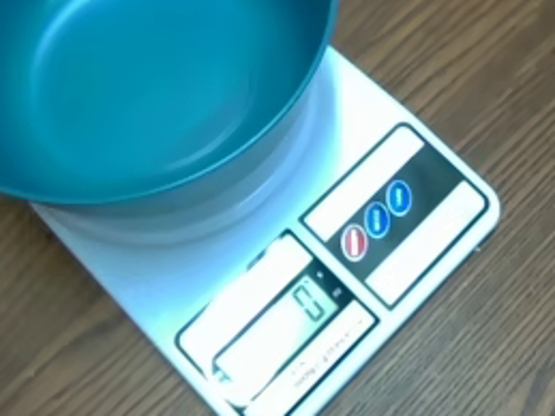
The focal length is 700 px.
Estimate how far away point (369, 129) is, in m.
0.318
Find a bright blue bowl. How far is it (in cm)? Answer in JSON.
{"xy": [110, 13], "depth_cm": 32.4}
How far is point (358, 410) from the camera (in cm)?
29.2
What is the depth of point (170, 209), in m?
0.257
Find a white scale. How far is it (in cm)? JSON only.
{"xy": [273, 277], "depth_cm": 29.6}
